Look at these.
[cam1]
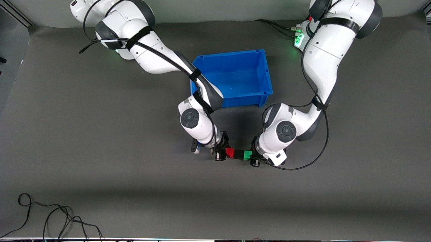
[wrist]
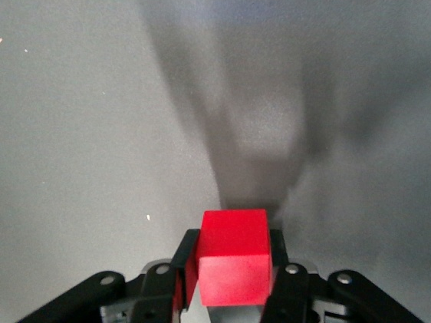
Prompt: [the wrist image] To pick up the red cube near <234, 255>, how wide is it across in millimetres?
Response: ~34 mm

